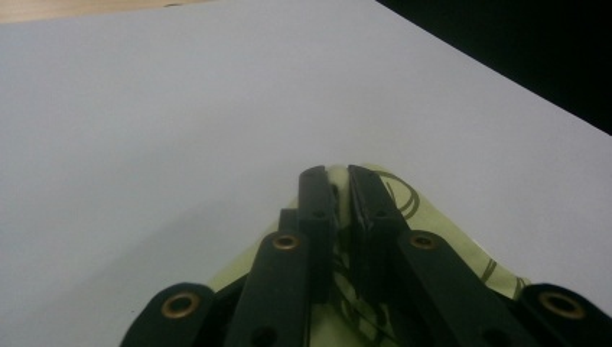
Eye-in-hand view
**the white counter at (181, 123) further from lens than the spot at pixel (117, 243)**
yes

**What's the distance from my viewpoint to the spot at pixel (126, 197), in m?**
0.155 m

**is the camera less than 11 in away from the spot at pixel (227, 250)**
yes

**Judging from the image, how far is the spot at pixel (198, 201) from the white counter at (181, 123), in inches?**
2.4 in

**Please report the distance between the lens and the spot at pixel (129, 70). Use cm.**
21.7 cm

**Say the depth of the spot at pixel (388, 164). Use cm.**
22.1 cm

